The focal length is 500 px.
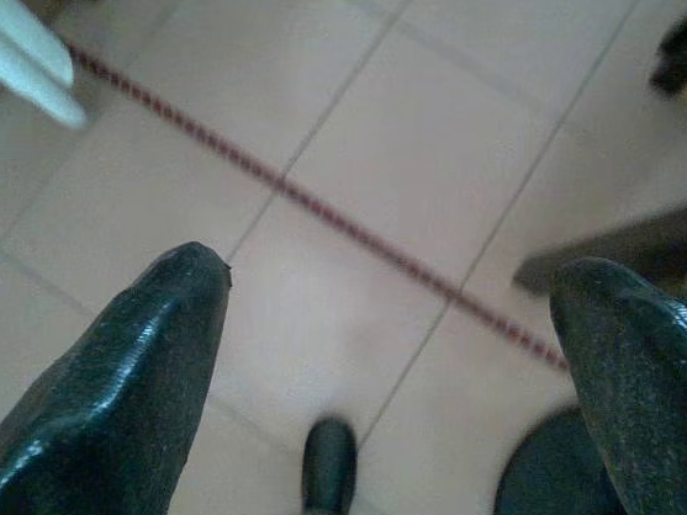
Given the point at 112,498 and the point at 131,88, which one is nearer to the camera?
the point at 112,498

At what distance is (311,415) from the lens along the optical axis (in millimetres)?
670

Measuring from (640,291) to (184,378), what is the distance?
0.073m

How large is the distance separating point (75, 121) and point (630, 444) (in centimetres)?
84.0

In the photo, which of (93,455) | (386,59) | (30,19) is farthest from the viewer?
(386,59)

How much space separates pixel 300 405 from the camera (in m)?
0.673

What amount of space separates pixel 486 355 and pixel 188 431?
2.119 feet

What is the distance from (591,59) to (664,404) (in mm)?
875

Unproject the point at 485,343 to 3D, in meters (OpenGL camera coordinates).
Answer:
(0.196, -0.119, -0.682)

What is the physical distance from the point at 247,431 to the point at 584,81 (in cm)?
73.8

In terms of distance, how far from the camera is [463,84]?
75.6 centimetres

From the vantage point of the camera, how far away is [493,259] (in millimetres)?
703

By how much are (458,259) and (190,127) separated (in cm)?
44.3

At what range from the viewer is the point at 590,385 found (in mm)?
85

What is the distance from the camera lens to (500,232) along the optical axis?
0.710 metres

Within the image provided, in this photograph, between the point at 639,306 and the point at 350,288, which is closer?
the point at 639,306

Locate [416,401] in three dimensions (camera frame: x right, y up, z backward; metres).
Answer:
(0.098, -0.195, -0.671)

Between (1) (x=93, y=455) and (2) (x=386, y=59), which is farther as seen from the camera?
(2) (x=386, y=59)

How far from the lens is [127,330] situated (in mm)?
68

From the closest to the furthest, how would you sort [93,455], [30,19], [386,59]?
[93,455]
[30,19]
[386,59]

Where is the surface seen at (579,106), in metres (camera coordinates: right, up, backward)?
(0.373, 0.240, -0.769)

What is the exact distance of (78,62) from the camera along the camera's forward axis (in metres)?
0.770

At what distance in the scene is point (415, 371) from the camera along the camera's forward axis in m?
0.677
